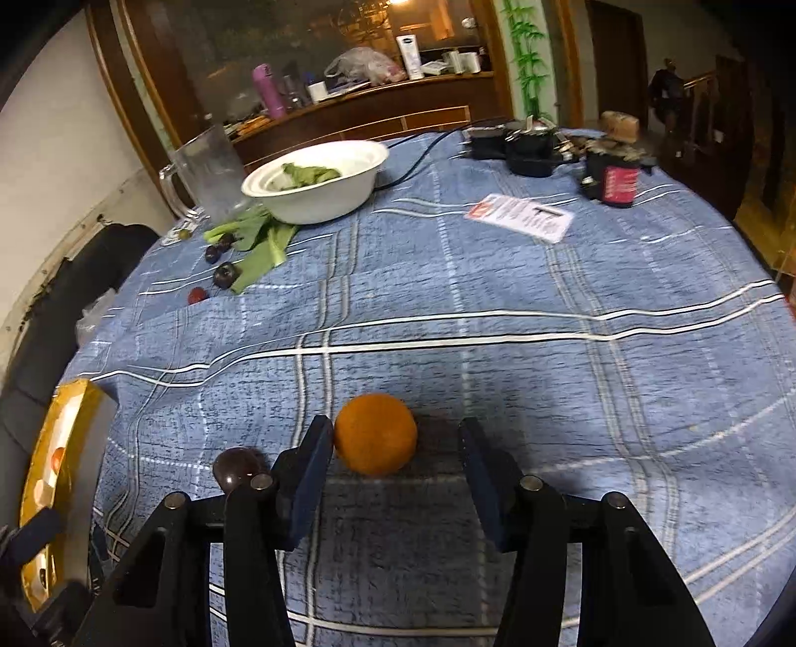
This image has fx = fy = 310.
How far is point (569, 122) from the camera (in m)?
0.72
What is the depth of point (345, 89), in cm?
74.1
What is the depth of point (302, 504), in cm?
7.4
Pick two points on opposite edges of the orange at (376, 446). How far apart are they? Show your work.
True size: about 3.3 cm
Opposite edges: (376, 393), (376, 477)
Apparent size = 477 - 393 = 84 px
